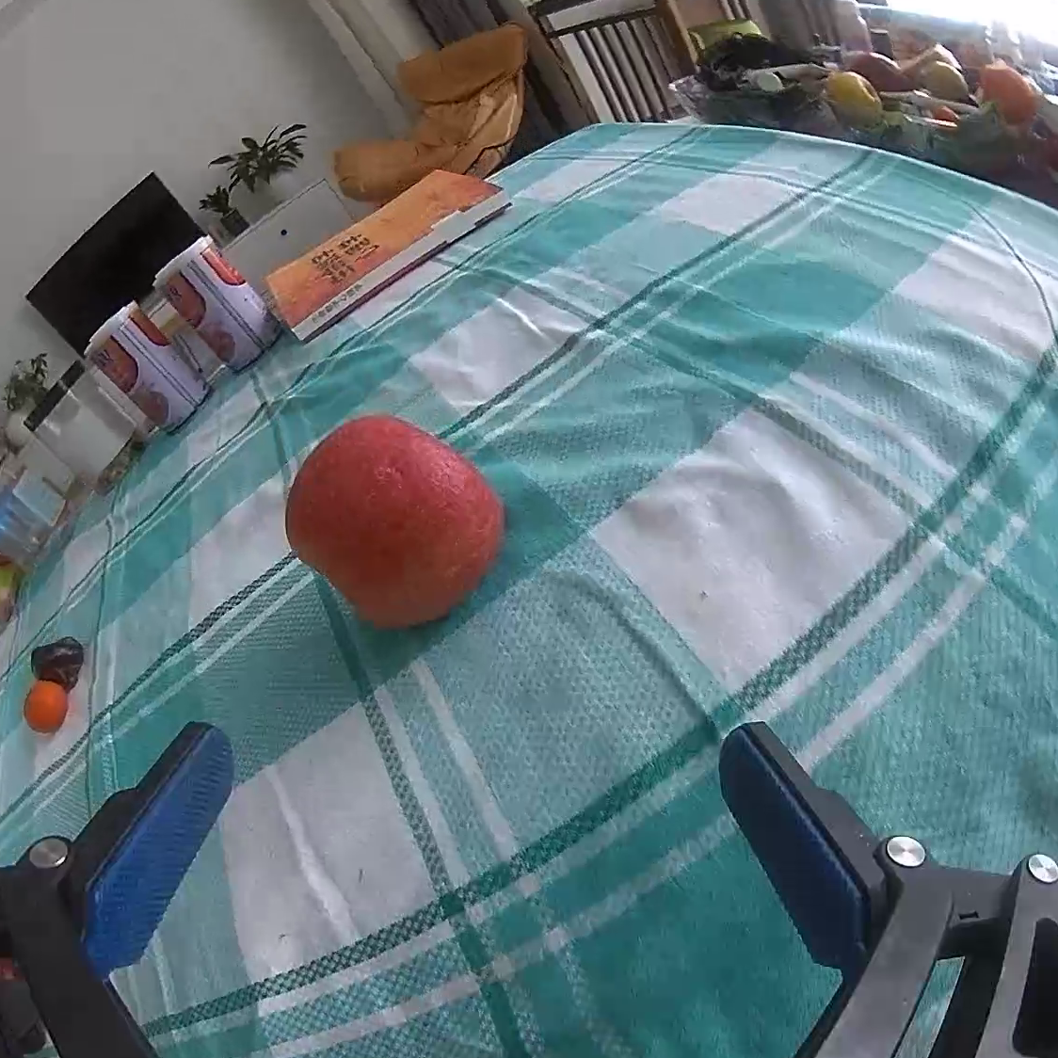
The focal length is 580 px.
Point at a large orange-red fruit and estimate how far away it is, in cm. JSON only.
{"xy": [388, 509], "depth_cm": 16.1}
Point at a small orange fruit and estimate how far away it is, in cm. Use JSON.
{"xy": [48, 700], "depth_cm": 28.5}
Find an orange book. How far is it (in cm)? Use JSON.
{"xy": [325, 283], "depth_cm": 42.9}
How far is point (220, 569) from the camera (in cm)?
29.1
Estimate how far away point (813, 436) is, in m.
0.168
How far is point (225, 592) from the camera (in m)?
0.275
